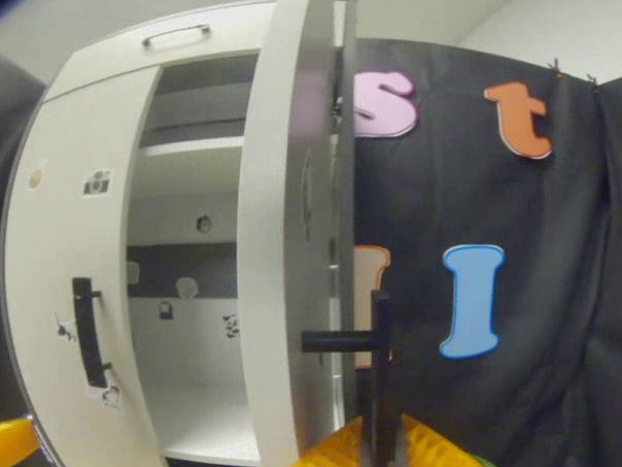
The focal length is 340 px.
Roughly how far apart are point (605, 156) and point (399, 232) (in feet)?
1.95

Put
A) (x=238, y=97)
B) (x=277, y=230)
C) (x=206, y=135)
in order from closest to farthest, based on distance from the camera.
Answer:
(x=277, y=230)
(x=238, y=97)
(x=206, y=135)

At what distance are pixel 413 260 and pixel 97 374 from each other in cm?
58.8

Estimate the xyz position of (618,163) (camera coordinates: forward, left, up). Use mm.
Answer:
(524, -715, 241)

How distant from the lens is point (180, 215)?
567 mm

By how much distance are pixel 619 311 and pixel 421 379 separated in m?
0.50

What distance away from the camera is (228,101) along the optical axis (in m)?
0.48

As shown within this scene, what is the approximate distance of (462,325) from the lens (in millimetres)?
616

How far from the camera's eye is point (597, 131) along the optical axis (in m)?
0.58

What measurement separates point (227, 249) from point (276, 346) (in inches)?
17.73

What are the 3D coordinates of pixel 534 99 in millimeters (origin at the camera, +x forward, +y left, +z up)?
(648, -544, 429)

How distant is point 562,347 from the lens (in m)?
0.56

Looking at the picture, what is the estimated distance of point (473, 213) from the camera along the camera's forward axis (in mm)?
638

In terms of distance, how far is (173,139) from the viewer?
570 millimetres

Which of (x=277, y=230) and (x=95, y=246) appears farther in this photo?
(x=95, y=246)

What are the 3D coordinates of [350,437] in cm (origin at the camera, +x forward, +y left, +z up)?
(10.3, -1.2, -8.8)

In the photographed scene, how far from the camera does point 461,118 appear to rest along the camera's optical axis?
0.67 m

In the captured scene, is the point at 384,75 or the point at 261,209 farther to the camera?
the point at 384,75

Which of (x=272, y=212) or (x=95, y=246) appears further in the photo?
(x=95, y=246)

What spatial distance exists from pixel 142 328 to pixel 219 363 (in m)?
0.17

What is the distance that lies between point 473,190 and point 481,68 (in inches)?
16.37

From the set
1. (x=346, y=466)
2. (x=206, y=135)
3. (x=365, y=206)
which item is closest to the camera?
(x=346, y=466)

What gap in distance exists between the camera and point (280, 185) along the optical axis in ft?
0.47
